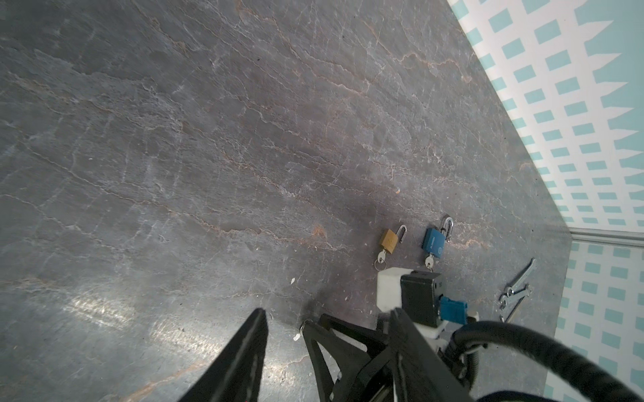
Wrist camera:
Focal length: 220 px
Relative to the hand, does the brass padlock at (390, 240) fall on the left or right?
right
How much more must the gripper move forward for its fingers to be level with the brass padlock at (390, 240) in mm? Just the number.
188
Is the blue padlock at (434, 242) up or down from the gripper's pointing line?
down
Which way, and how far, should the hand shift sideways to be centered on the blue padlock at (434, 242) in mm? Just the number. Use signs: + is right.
173
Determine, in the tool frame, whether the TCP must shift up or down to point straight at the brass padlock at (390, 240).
down
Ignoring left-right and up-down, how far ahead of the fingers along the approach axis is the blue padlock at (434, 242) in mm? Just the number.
219
